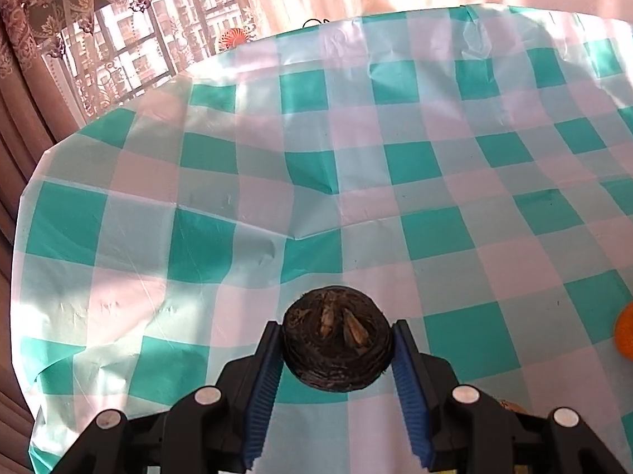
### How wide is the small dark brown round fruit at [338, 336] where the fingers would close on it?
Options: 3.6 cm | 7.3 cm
3.6 cm

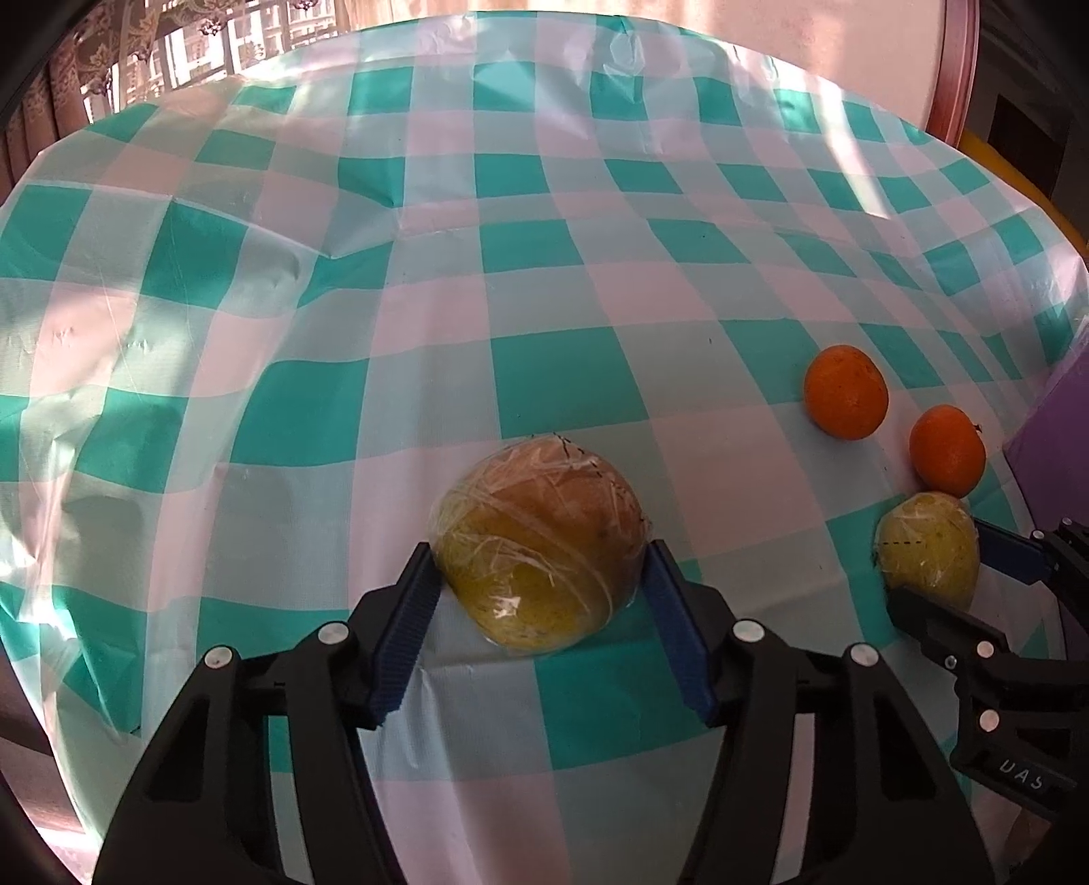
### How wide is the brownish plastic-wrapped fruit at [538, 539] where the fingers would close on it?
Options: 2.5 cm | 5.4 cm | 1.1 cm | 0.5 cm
5.4 cm

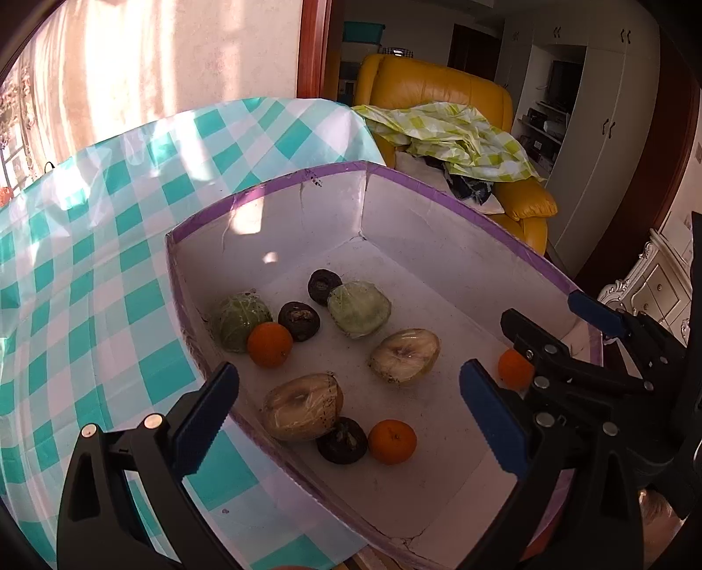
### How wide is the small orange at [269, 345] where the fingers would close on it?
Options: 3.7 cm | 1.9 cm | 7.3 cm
3.7 cm

